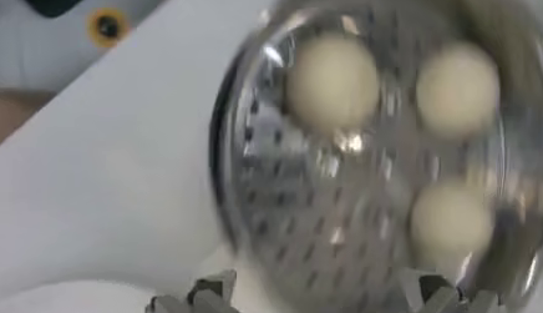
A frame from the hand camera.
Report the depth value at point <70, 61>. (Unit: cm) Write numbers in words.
Ninety-three centimetres
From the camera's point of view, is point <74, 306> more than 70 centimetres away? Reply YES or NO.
NO
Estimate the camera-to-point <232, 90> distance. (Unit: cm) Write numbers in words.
Twenty-nine centimetres
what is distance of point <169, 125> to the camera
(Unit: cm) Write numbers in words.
Forty-six centimetres
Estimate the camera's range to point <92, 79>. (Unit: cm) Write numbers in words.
Forty-four centimetres
